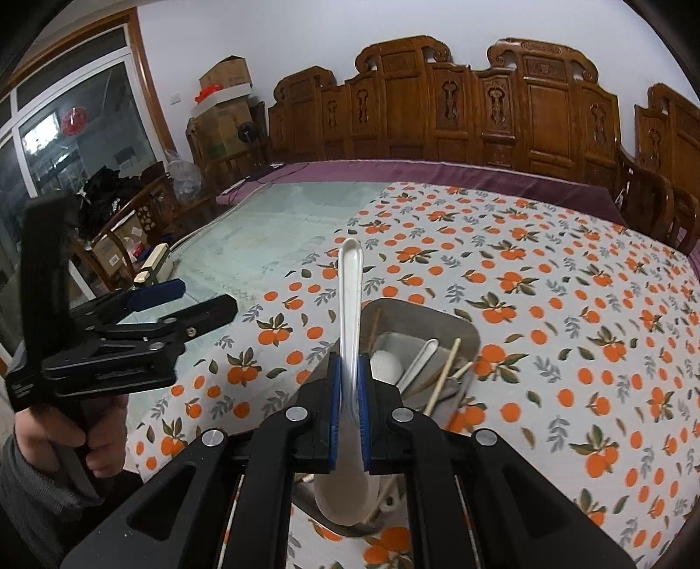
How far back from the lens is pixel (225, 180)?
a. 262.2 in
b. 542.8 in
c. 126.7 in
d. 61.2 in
d.
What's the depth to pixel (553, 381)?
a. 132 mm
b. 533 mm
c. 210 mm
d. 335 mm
c.
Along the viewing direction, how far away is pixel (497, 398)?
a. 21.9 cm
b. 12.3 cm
a.
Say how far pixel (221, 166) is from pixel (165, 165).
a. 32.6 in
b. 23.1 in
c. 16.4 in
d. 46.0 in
b.
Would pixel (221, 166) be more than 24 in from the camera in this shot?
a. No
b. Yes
b.
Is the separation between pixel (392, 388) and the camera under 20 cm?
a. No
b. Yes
b.
